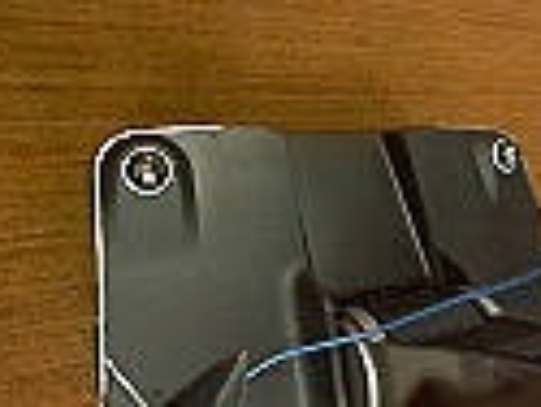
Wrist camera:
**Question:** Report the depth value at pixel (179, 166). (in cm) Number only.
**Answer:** 46.5

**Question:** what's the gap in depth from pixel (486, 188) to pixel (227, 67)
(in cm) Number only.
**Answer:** 13.4

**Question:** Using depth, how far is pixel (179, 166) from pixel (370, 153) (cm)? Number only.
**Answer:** 29.4

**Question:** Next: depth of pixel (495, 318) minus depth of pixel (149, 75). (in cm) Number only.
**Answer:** -23.8

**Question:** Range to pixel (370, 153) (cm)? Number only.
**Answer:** 60.0

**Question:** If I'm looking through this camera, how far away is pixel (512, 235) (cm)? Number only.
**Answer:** 57.5

